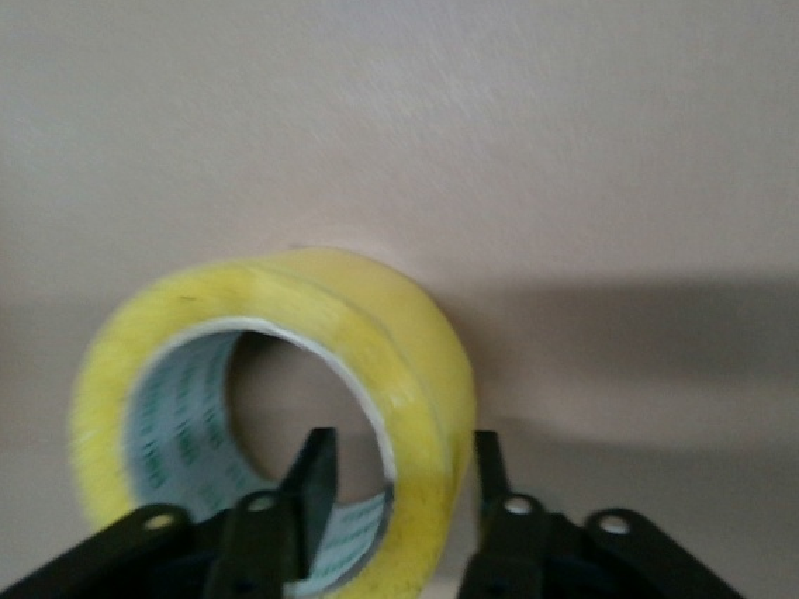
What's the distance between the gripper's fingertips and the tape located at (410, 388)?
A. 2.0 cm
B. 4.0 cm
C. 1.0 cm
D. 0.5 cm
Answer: B. 4.0 cm
